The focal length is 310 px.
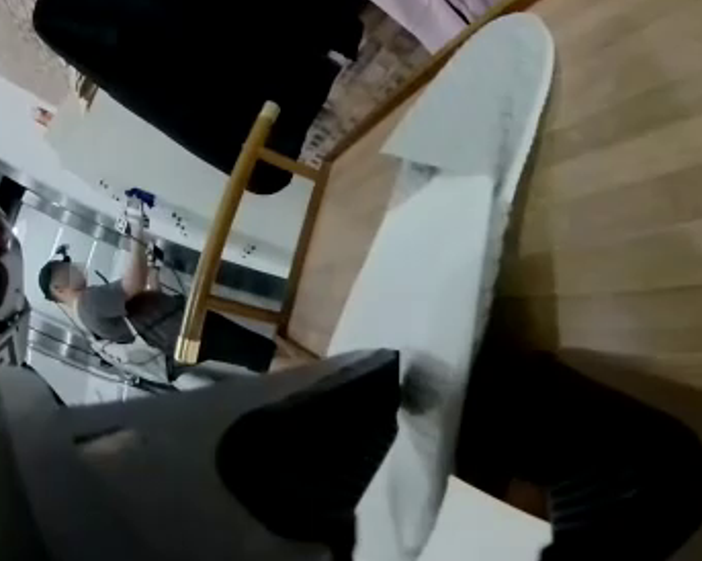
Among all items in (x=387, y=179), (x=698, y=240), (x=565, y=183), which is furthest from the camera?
(x=387, y=179)

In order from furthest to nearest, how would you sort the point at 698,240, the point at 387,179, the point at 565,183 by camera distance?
the point at 387,179
the point at 565,183
the point at 698,240

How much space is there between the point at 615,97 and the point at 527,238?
0.07 meters

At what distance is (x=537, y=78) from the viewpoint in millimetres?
106

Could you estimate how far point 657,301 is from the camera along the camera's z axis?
0.213ft

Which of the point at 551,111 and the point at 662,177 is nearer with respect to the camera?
the point at 662,177

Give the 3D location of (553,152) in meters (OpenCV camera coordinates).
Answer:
(0.088, -0.055, 0.108)

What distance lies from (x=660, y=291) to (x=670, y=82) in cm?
8.0

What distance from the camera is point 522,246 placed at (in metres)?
0.12

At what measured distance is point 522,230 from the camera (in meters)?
0.12

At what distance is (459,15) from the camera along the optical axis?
288mm

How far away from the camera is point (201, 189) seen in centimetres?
153.8

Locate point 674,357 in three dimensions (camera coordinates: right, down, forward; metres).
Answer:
(0.088, 0.030, 0.059)

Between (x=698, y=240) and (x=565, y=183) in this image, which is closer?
(x=698, y=240)

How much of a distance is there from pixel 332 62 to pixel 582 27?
579 mm

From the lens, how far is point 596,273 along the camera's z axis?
0.282 ft

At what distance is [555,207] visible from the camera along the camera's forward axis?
0.341 feet

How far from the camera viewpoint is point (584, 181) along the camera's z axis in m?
0.09

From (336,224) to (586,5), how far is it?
13.03 inches

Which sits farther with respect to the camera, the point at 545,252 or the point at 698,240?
the point at 545,252

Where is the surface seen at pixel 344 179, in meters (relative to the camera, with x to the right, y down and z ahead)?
(-0.012, -0.128, 0.393)

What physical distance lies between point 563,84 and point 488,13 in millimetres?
104
